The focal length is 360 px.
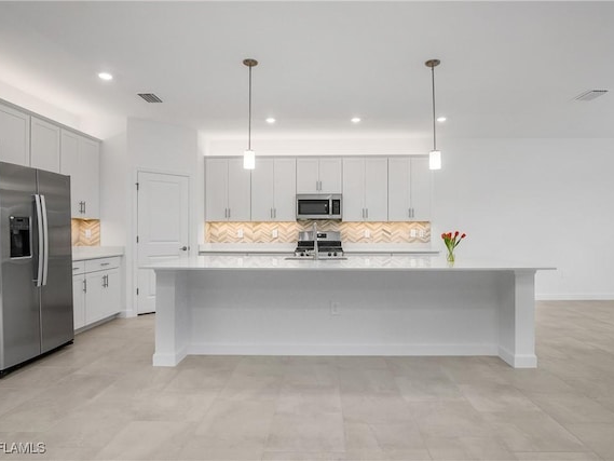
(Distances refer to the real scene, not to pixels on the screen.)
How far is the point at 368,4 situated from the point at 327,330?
2.72 metres

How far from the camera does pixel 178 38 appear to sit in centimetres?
295

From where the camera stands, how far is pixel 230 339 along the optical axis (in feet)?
11.4

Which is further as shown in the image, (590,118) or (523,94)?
(590,118)

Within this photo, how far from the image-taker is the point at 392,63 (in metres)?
3.31

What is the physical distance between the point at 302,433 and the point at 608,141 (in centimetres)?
706

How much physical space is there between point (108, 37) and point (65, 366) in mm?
2830

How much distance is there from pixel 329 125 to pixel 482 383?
401 centimetres

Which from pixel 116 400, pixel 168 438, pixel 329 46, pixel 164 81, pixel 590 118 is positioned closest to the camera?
pixel 168 438

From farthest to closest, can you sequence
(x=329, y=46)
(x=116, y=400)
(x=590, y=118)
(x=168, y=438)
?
(x=590, y=118) → (x=329, y=46) → (x=116, y=400) → (x=168, y=438)

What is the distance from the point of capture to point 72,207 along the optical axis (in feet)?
14.9

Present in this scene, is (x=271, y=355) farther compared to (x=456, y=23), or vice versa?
(x=271, y=355)

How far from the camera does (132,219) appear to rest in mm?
5086

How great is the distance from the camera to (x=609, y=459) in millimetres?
1833

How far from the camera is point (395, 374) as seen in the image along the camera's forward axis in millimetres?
2962

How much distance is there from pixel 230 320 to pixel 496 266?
246 centimetres

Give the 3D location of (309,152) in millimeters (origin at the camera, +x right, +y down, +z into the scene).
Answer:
(42, -1347, 6212)

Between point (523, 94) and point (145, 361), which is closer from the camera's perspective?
point (145, 361)

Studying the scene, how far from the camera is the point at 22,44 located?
314 cm

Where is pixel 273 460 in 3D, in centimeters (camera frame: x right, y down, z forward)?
(-17, 119, 186)

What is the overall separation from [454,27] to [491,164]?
13.0 ft

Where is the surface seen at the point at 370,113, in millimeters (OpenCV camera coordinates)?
(863, -1573, 4815)

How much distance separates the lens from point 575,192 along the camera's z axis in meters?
6.05
